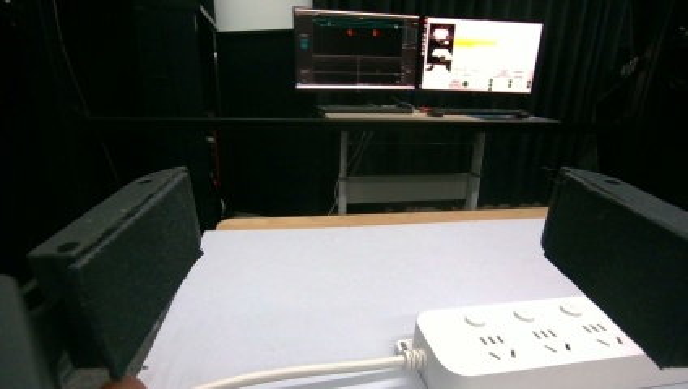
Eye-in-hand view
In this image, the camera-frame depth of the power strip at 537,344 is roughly 0.24 meters.
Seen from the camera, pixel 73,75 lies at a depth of 1.11 meters.
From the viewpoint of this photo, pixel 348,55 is 1.75 meters away.
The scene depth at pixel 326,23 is 1.68 meters.
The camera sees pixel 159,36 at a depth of 1.37 meters.
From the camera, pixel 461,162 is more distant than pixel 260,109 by 0.45 meters.
